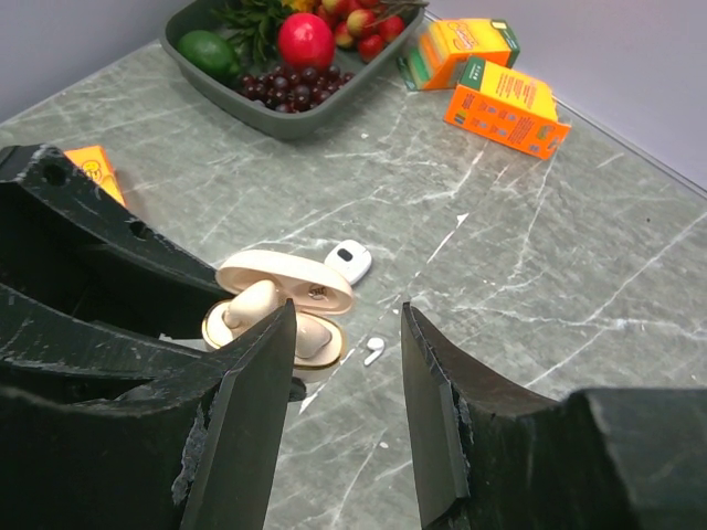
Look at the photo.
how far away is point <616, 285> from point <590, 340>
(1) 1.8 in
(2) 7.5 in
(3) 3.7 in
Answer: (3)
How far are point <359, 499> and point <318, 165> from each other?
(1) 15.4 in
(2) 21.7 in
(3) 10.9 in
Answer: (1)
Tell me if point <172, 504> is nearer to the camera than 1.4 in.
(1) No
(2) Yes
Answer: (1)
